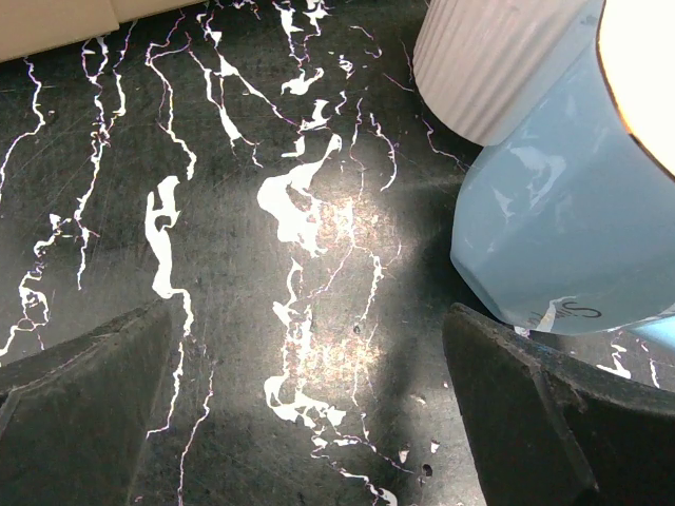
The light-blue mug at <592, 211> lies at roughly 103 mm from the camera.
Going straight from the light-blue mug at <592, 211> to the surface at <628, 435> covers 53 mm.
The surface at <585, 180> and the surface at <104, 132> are 182 mm apart.
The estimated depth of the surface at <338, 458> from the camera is 161 mm.
